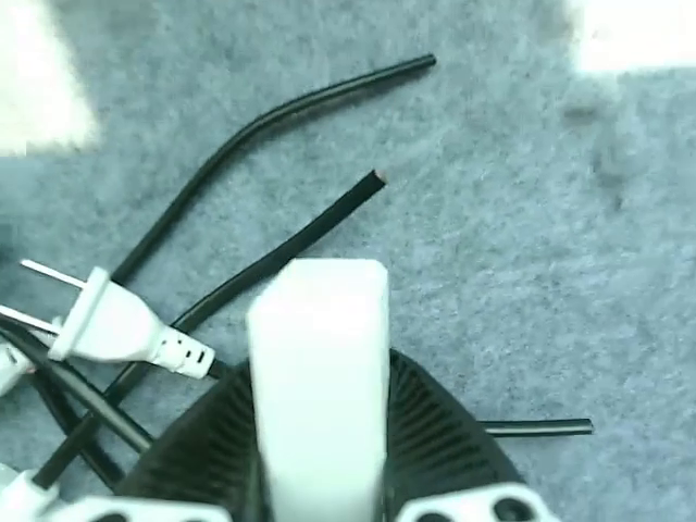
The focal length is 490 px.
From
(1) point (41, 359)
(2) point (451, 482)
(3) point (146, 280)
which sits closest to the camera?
(2) point (451, 482)

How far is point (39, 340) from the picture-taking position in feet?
0.47

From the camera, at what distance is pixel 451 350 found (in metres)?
0.18

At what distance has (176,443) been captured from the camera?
90 millimetres

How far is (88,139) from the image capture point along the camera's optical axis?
0.15 metres

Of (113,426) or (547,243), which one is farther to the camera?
(547,243)

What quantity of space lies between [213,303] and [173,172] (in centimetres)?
4.4

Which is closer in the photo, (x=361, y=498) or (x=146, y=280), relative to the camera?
(x=361, y=498)

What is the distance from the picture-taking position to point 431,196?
16.7cm

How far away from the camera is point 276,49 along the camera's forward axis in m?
0.15

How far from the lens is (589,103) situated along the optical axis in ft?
0.54

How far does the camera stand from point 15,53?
0.14m

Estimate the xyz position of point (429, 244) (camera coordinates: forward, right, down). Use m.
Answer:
(0.170, 0.024, -0.006)

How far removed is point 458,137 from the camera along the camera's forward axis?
0.537 ft

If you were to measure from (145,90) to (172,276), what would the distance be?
5.9cm

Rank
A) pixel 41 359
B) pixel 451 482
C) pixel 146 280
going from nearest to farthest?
1. pixel 451 482
2. pixel 41 359
3. pixel 146 280

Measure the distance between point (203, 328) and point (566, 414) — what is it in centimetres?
13.7

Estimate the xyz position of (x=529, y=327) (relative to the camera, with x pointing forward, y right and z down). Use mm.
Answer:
(178, 61, 24)

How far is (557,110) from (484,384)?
0.325ft

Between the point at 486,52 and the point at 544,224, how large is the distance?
0.199 ft

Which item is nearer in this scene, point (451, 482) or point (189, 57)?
point (451, 482)

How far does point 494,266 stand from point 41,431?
0.16 m

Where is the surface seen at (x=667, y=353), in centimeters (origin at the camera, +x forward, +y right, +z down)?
(18.6, 11.6, 3.5)
